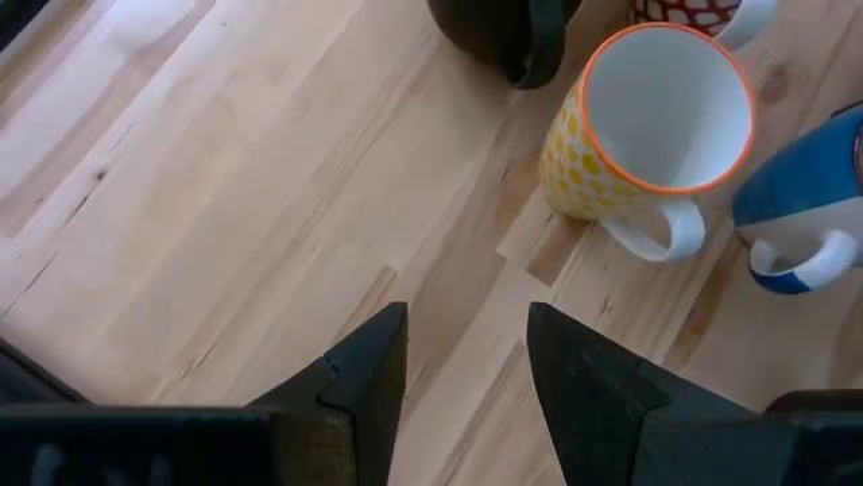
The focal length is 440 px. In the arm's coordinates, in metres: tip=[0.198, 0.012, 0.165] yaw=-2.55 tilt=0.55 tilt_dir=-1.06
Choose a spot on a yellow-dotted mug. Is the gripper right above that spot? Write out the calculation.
Yellow-dotted mug: pixel (649, 141)
Spot straight below the gripper: (438, 331)
Offset right in the picture ~ 0.130 m
Offset up in the picture ~ 0.116 m
Picture right, in the arm's axes = (cos(yaw), sin(yaw)) = (cos(-2.55), sin(-2.55)) = (-0.830, -0.558)
Picture up, in the arm's axes = (-sin(yaw), cos(yaw)) = (0.558, -0.830)
Move = offset right * picture right + offset up * picture up = 0.130 * (-0.830, -0.558) + 0.116 * (0.558, -0.830) = (-0.043, -0.169) m
Target = tip + move = (0.198, 0.012) + (-0.043, -0.169) = (0.155, -0.157) m
Length of the move = sqrt((-0.043)**2 + (-0.169)**2) = 0.174 m
Lined up (within 0.02 m)? 0.174 >= 0.02, so no
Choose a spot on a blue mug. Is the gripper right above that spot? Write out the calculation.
Blue mug: pixel (798, 200)
Spot straight below the gripper: (438, 331)
Offset right in the picture ~ 0.195 m
Offset up in the picture ~ 0.069 m
Picture right, in the arm's axes = (cos(yaw), sin(yaw)) = (cos(-2.55), sin(-2.55)) = (-0.830, -0.558)
Picture up, in the arm's axes = (-sin(yaw), cos(yaw)) = (0.558, -0.830)
Move = offset right * picture right + offset up * picture up = 0.195 * (-0.830, -0.558) + 0.069 * (0.558, -0.830) = (-0.123, -0.166) m
Target = tip + move = (0.198, 0.012) + (-0.123, -0.166) = (0.075, -0.154) m
Length of the move = sqrt((-0.123)**2 + (-0.166)**2) = 0.207 m
Lined up (within 0.02 m)? 0.207 >= 0.02, so no
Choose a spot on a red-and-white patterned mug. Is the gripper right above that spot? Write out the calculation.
Red-and-white patterned mug: pixel (742, 19)
Spot straight below the gripper: (438, 331)
Offset right in the picture ~ 0.157 m
Offset up in the picture ~ 0.162 m
Picture right, in the arm's axes = (cos(yaw), sin(yaw)) = (cos(-2.55), sin(-2.55)) = (-0.830, -0.558)
Picture up, in the arm's axes = (-sin(yaw), cos(yaw)) = (0.558, -0.830)
Move = offset right * picture right + offset up * picture up = 0.157 * (-0.830, -0.558) + 0.162 * (0.558, -0.830) = (-0.040, -0.222) m
Target = tip + move = (0.198, 0.012) + (-0.040, -0.222) = (0.158, -0.210) m
Length of the move = sqrt((-0.040)**2 + (-0.222)**2) = 0.226 m
Lined up (within 0.02 m)? 0.226 >= 0.02, so no
